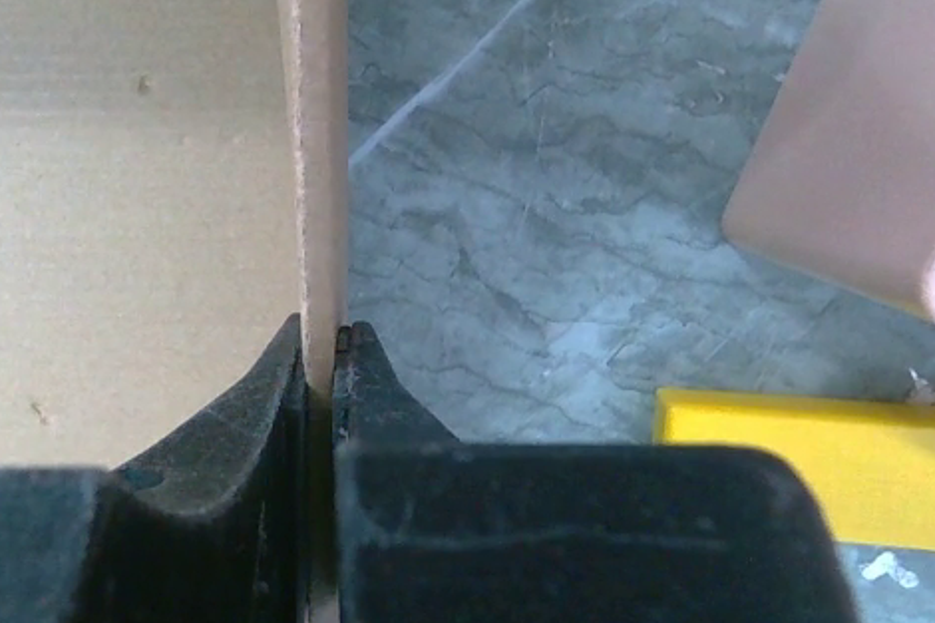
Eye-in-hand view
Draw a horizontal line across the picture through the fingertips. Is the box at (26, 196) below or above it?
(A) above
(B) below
A
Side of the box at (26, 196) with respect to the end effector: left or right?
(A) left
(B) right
A
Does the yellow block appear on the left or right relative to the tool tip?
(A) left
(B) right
B
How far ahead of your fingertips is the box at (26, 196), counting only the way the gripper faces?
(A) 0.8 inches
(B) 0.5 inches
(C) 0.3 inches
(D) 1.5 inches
D
